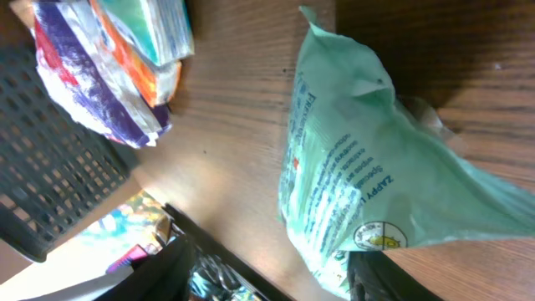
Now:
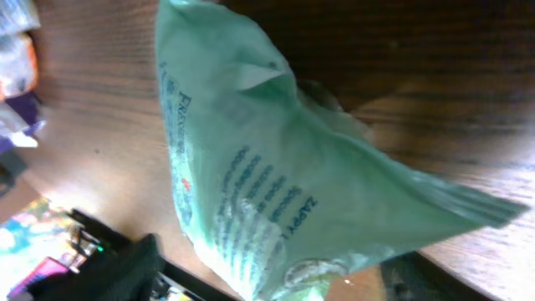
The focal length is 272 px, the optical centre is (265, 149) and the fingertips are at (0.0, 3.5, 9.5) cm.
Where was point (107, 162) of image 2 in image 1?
[212, 162]
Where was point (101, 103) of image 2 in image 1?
[222, 111]
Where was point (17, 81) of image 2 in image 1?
[165, 93]
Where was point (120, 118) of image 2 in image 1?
[235, 124]
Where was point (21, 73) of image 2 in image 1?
[168, 88]
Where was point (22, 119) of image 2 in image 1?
[158, 122]
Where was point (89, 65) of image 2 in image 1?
[220, 82]
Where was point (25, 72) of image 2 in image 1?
[171, 87]
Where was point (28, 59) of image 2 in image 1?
[176, 78]
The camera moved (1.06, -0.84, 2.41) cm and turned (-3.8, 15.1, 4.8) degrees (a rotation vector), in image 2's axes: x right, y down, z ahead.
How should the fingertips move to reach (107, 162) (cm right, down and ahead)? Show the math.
Match in image 1: (212, 162)
Lens distortion: small, but the point shifts too little to triangulate reliably
Depth ≈ 23.5 cm
Right of the camera = (x − centre x) × depth ÷ focal length = (107 − 265) × 23.5 ÷ 272 = -13.7 cm
Down from the camera = (y − centre y) × depth ÷ focal length = (162 − 149) × 23.5 ÷ 272 = 1.1 cm
From the fingertips = (right, down, depth) − fingertips = (-13.7, 1.1, 23.5) − (0.0, 3.5, 9.5) = (-13.7, -2.4, 14.0) cm
If I closed now, would that point be between the fingertips? no
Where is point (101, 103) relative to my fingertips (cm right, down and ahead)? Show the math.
Match in image 1: (222, 111)
Lens distortion: small
Corrected for the turn = (222, 111) rotated by (3.8, -15.1, -4.8) degrees = (138, 96)
Disparity in x = 138 − 101 = 37 px
Pixels from centre = 138 − 265 = -127 px
Depth = (focal length × move right − pixels from centre × move ahead) ÷ disparity = (272 × 1.06 − (-127) × 2.41) ÷ 37 = (288.32 − (-306.07)) ÷ 37 = 594.39 ÷ 37 = 16.1 cm
Right of the camera = (x − centre x) × depth ÷ focal length = (101 − 265) × 16.1 ÷ 272 = -9.7 cm
Down from the camera = (y − centre y) × depth ÷ focal length = (103 − 149) × 16.1 ÷ 272 = -2.7 cm
From the fingertips = (right, down, depth) − fingertips = (-9.7, -2.7, 16.1) − (0.0, 3.5, 9.5) = (-9.7, -6.2, 6.6) cm
If I closed now, would that point be between the fingertips? no
